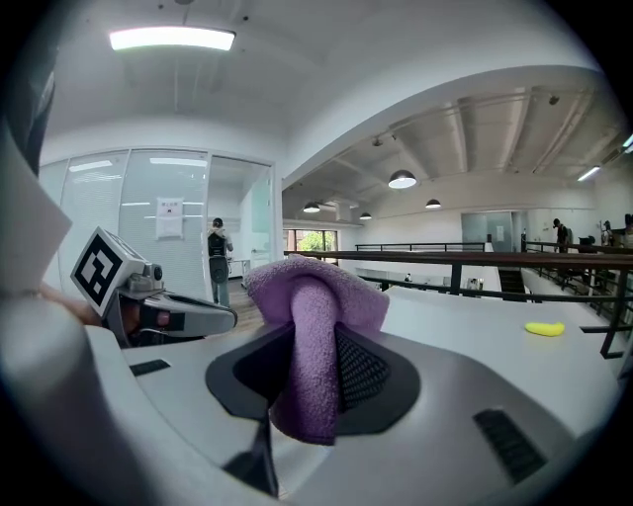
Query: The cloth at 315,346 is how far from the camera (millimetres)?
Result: 84 mm, roughly.
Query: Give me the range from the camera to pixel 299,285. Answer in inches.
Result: Roughly 4.1 in from the viewpoint.
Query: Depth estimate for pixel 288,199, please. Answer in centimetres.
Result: Close to 554.2 cm.
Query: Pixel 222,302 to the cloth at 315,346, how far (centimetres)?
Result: 314.0 cm or so.
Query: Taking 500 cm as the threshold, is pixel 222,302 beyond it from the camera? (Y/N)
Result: N
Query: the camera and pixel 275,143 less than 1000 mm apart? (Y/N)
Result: N
